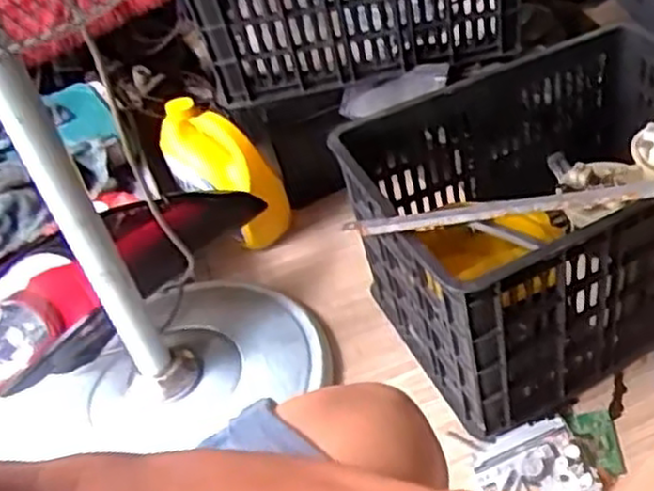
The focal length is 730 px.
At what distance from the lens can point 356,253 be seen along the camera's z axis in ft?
3.921

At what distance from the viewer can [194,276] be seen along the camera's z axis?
1.204m

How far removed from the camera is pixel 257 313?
1.092 metres

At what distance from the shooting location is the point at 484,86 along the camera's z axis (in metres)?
1.001

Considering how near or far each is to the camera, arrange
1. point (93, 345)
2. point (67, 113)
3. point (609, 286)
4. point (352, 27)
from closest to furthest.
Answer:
1. point (609, 286)
2. point (93, 345)
3. point (352, 27)
4. point (67, 113)

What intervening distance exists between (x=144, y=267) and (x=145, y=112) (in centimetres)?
43.1

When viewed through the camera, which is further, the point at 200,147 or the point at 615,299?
the point at 200,147

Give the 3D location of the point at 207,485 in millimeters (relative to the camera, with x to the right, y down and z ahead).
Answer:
(-44, 94, 311)

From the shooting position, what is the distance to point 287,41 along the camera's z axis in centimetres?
112.0

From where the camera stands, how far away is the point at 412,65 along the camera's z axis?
3.782 feet

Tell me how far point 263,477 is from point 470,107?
0.812 meters

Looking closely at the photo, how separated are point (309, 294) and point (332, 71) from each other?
34.9cm

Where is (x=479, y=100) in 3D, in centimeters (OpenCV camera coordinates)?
(21.9, -20.8, 102.3)

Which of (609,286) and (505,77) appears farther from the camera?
(505,77)

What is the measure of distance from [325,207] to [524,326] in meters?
0.581

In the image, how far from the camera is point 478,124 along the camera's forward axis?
1.078 metres

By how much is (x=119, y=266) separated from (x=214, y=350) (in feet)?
0.719

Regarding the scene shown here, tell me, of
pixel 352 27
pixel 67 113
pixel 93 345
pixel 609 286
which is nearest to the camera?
pixel 609 286

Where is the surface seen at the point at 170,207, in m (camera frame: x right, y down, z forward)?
(-0.194, -0.052, 1.038)

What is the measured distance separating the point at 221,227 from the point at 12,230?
0.287m

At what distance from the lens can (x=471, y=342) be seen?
76.8 cm

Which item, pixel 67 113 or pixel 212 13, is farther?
pixel 67 113

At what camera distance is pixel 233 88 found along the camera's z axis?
1.172m
